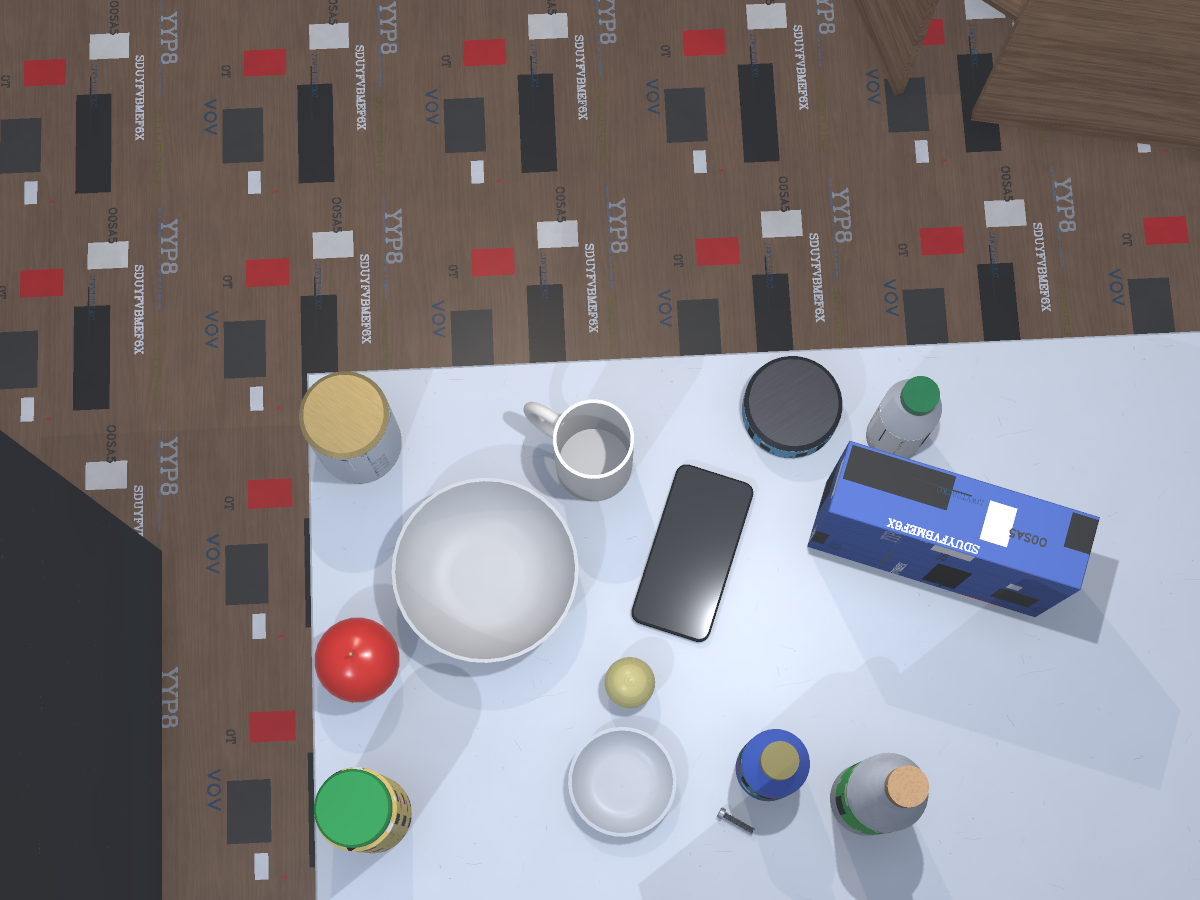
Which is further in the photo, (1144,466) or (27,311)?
(27,311)

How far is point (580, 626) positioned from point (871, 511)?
28.9cm

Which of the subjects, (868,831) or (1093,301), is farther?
(1093,301)

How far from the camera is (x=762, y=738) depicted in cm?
154.0

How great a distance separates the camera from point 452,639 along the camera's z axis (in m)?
1.625

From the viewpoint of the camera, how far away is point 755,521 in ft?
5.474

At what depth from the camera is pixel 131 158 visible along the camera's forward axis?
270.3cm

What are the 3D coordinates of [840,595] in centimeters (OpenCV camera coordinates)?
(20.7, 12.5, 165.4)

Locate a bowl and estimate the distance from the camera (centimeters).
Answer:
[622, 781], 161.6 centimeters

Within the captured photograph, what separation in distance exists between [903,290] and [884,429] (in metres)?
1.093

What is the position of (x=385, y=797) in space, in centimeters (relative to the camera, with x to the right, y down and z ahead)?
(-16.4, 26.6, 147.4)

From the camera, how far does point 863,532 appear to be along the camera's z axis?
1.538 metres

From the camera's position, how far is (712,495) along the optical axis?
1.665 meters

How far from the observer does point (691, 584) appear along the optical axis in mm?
1648

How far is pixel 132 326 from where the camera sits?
265.0 cm

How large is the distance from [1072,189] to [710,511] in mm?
1247

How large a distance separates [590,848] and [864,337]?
1205 mm
